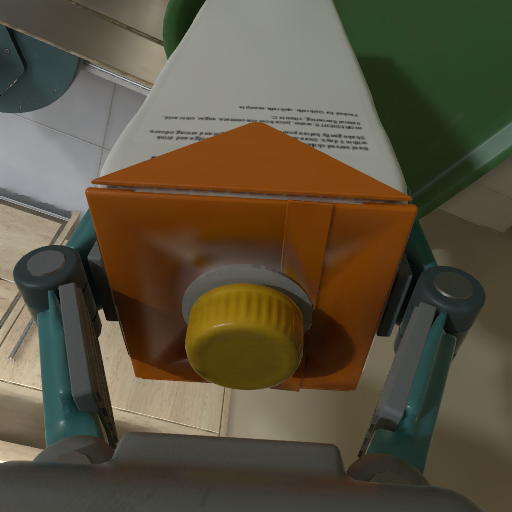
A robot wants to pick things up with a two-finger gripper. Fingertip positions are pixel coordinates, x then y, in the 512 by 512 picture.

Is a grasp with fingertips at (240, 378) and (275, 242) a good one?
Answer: Yes

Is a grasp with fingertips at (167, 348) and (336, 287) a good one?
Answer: No

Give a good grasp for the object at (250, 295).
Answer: [[246, 209], [252, 392]]

